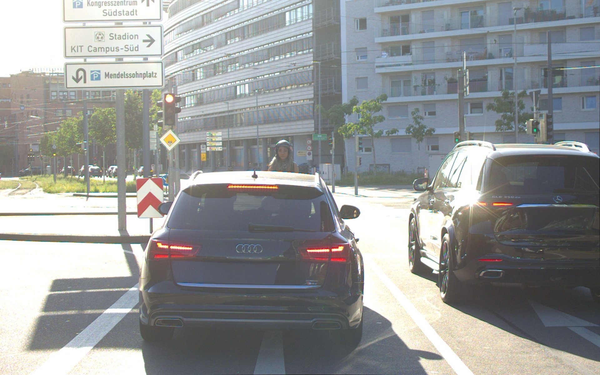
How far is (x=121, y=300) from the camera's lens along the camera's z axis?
11.7m

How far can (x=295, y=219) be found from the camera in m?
8.31

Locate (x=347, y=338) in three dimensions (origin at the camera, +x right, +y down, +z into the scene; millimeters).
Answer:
(394, 1234, 8570)

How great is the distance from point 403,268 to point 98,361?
25.4ft

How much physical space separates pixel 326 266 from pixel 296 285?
0.27 m

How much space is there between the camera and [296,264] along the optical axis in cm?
805

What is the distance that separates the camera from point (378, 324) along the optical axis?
1027 centimetres

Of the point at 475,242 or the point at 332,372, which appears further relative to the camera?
the point at 475,242

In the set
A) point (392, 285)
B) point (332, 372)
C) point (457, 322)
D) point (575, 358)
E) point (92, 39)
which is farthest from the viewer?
point (92, 39)

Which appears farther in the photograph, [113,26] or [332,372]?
[113,26]

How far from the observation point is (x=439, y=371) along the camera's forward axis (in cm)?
805

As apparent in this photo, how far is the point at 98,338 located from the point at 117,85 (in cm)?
1273

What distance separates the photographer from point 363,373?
314 inches

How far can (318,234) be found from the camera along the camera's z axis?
27.0 ft

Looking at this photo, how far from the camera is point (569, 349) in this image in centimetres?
895

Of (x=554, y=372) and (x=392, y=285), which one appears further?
(x=392, y=285)

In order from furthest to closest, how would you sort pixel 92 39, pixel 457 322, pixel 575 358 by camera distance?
1. pixel 92 39
2. pixel 457 322
3. pixel 575 358

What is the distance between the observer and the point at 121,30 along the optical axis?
70.0ft

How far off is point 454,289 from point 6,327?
465 centimetres

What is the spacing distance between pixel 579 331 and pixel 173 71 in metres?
13.0

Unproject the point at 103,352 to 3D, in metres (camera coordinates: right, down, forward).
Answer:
(-1.54, 1.33, 8.50)

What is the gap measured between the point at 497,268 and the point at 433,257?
327 centimetres

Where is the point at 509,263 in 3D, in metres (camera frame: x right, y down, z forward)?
(2.12, 0.80, 10.75)
